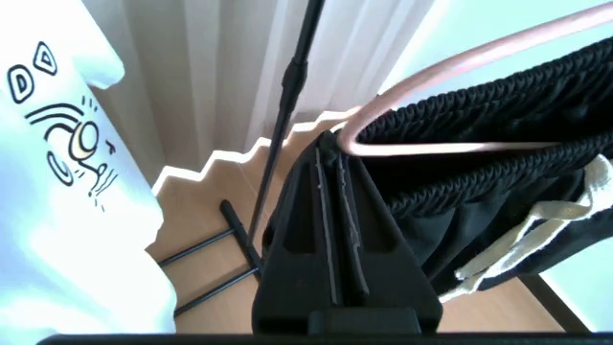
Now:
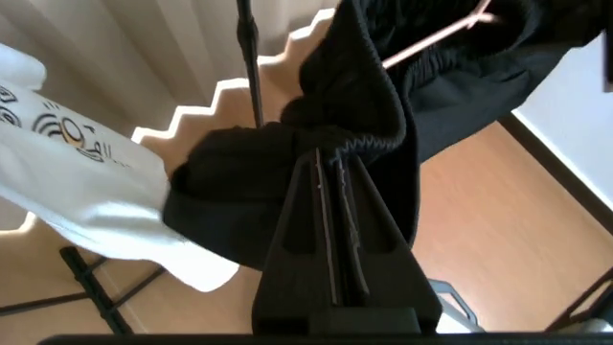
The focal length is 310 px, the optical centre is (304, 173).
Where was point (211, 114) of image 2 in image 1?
[198, 180]
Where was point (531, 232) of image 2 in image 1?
out of view
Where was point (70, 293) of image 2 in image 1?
out of view
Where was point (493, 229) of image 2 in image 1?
out of view
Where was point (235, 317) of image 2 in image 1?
out of view
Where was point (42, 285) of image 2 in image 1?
out of view
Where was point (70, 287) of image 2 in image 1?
out of view
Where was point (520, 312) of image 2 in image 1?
out of view
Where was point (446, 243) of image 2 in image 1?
out of view
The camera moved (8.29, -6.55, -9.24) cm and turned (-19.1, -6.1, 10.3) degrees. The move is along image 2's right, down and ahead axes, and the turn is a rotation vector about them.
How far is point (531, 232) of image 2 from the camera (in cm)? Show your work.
Same point in image 1: out of view, so can't triangulate
Depth by eye ≈ 127.2 cm
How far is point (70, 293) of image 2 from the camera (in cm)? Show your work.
Same point in image 1: out of view, so can't triangulate
Depth by eye ≈ 111.1 cm
